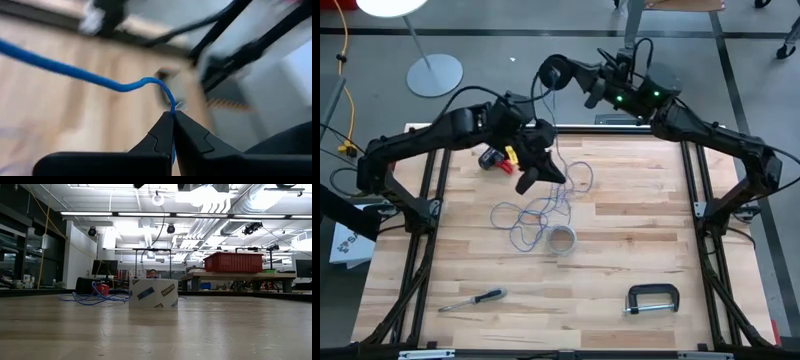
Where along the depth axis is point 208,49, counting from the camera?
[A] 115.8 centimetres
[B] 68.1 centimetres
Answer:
[B]
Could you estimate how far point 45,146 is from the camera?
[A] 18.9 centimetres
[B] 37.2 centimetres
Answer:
[B]
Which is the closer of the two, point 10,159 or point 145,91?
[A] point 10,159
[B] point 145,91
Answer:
[A]
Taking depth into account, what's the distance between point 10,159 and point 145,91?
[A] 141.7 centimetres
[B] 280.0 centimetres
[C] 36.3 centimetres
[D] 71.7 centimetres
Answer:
[C]
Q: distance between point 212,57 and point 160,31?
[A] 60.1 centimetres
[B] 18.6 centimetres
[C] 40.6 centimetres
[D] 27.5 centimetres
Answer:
[D]
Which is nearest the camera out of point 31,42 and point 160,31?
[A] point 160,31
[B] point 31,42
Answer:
[B]
